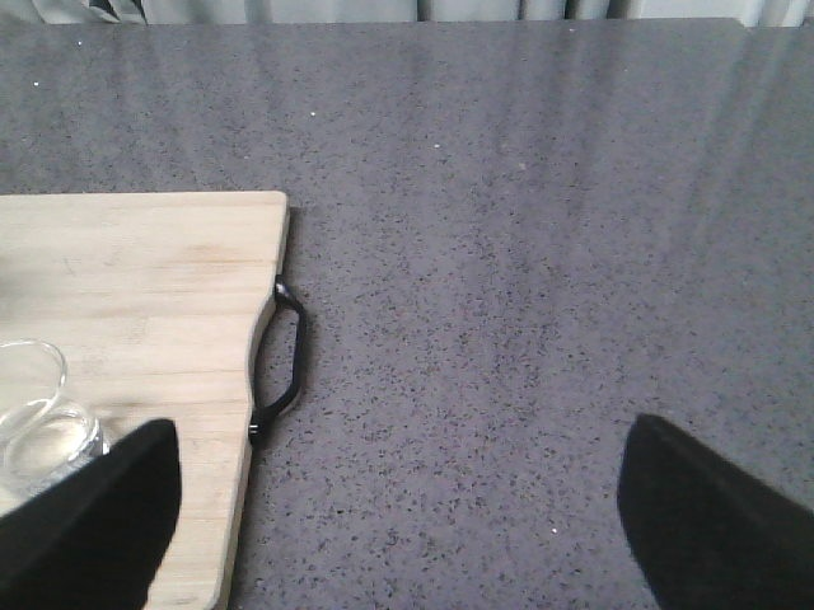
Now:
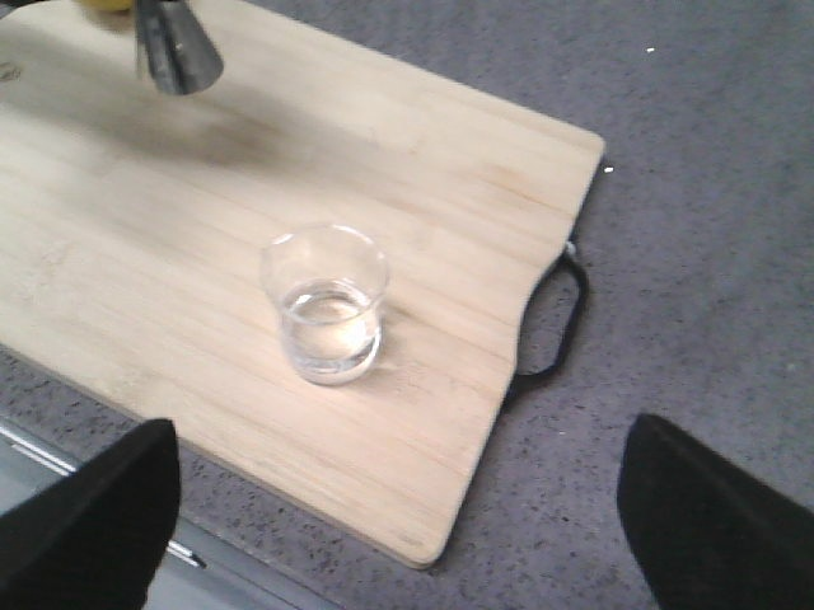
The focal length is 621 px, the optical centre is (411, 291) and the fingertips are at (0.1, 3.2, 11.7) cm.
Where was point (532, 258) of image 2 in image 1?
[245, 308]
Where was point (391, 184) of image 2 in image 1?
[93, 299]
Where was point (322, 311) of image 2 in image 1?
[42, 437]
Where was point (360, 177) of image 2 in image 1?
[60, 305]
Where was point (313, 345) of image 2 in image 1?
[37, 468]
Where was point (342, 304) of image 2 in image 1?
[59, 422]
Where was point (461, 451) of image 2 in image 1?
[216, 498]
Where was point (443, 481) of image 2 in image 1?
[204, 532]
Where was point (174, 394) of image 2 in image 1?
out of view
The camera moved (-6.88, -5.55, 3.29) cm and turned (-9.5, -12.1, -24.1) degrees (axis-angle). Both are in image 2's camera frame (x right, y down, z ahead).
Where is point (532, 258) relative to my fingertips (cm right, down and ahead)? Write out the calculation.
Same point in image 1: (245, 308)
Lens distortion: small
Corrected for the turn = (245, 308) rotated by (9.5, 12.1, 24.1) degrees = (404, 167)
Disparity in x = 404 − 532 = -128 px
Pixels from centre = 404 − 411 = -7 px
Depth = (focal length × move right − pixels from centre × move ahead) / disparity = (621 × (-6.88) − (-7) × 3.29) / (-128) = (-4272.48 − (-23.03)) / (-128) = -4249.45 / (-128) = 33.2 cm
Right of the camera = (x − centre x) × depth / focal length = (532 − 411) × 33.2 / 621 = 6.5 cm
Down from the camera = (y − centre y) × depth / focal length = (258 − 291) × 33.2 / 621 = -1.8 cm
Offset = (right, down, depth) − fingertips = (6.5, -1.8, 33.2) − (0.1, 3.2, 11.7) = (6.4, -5.0, 21.5) cm
If I closed now, would that point be between the fingertips? no
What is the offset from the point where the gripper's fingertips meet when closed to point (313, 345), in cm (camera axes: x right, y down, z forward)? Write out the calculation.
Same point in image 1: (37, 468)
Lens distortion: small
Corrected for the turn = (37, 468) rotated by (9.5, 12.1, 24.1) degrees = (184, 229)
Disparity in x = 184 − 313 = -129 px
Pixels from centre = 184 − 411 = -227 px
Depth = (focal length × move right − pixels from centre × move ahead) / disparity = (621 × (-6.88) − (-227) × 3.29) / (-129) = (-4272.48 − (-746.83)) / (-129) = -3525.65 / (-129) = 27.3 cm
Right of the camera = (x − centre x) × depth / focal length = (313 − 411) × 27.3 / 621 = -4.3 cm
Down from the camera = (y − centre y) × depth / focal length = (345 − 291) × 27.3 / 621 = 2.4 cm
Offset = (right, down, depth) − fingertips = (-4.3, 2.4, 27.3) − (0.1, 3.2, 11.7) = (-4.4, -0.8, 15.6) cm
If I closed now, would that point be between the fingertips? no
